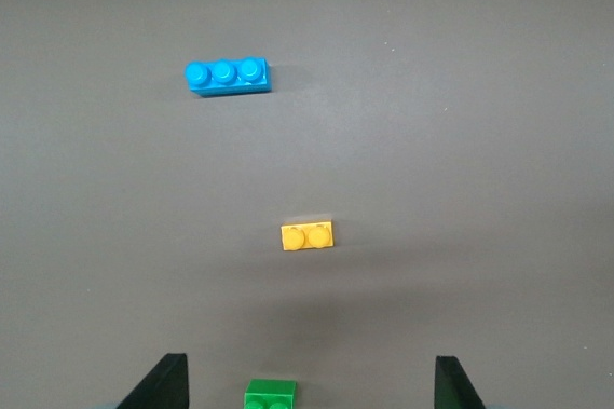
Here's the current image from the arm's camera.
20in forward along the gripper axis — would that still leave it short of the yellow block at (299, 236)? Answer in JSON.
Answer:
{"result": false}
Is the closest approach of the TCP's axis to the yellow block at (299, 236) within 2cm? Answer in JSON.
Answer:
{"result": false}
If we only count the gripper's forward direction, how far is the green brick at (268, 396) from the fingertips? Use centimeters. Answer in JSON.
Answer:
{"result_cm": 35.5}
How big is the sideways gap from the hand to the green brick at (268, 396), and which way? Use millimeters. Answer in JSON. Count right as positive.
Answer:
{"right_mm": -83}
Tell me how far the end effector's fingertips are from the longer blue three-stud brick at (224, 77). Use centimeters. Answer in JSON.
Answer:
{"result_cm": 40.7}
